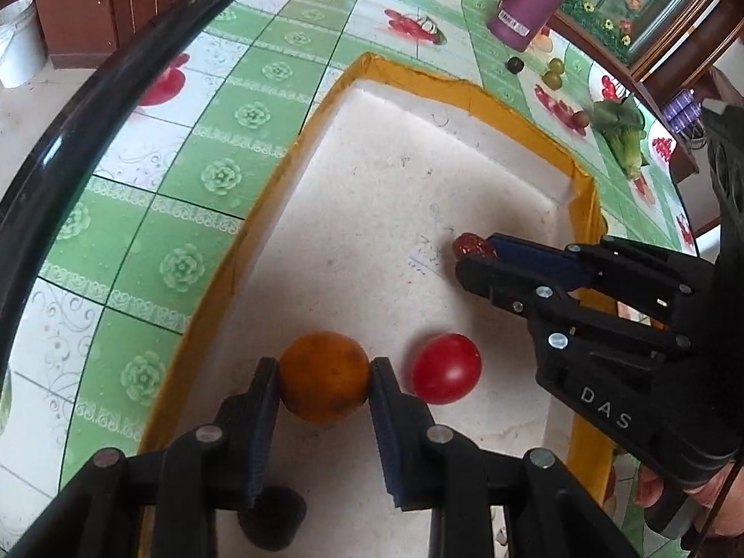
[request] hey which is further back, the tomato seen at (448,364) or the larger orange
1) the tomato
2) the larger orange
[reply] 1
[request] For my lab report, what is the width of the larger orange?
1) 16 mm
2) 52 mm
3) 29 mm
4) 9 mm
[reply] 3
[request] Between the tomato seen at (448,364) and the larger orange seen at (325,367), how far is it?
1) 56 mm
2) 132 mm
3) 203 mm
4) 86 mm
[reply] 1
